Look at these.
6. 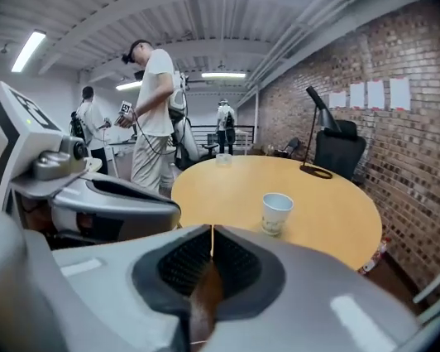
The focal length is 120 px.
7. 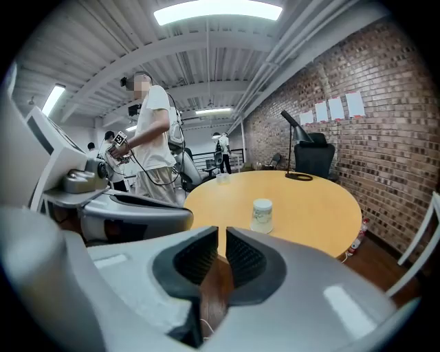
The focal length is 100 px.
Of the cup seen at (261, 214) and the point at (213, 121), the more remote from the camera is the point at (213, 121).
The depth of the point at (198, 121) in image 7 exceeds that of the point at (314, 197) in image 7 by 416.7 centimetres.
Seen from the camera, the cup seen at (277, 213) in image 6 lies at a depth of 27.0 centimetres.
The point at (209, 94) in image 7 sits 247.9 centimetres from the camera.
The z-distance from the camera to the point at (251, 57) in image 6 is 238.5 centimetres.
